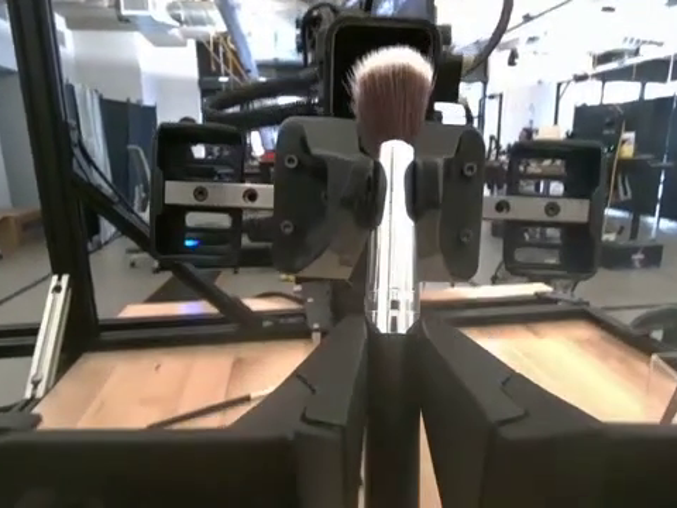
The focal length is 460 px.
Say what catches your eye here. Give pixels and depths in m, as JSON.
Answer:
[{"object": "brownish tuft", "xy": [392, 106], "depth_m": 0.128}]

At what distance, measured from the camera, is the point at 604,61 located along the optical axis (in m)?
4.612

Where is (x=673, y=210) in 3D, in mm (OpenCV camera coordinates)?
(3318, -426, 4422)

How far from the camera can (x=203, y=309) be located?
0.705m

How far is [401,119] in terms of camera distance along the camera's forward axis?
0.420 ft

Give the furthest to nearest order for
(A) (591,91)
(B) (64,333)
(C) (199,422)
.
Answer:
(A) (591,91), (B) (64,333), (C) (199,422)

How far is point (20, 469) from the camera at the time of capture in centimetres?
3.5

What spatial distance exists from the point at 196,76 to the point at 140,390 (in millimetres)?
5034

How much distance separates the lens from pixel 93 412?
18.46 inches

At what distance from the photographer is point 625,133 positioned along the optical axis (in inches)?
173.07

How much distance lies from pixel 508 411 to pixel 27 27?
2.096 feet

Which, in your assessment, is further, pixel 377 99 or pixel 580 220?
pixel 580 220

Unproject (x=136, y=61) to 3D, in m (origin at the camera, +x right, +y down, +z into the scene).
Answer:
(-2.075, -1.977, 4.724)

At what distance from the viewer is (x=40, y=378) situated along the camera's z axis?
0.509m

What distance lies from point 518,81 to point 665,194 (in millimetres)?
1861

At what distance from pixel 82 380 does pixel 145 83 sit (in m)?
4.970

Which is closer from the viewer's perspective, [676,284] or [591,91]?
[676,284]

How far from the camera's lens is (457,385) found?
76 millimetres
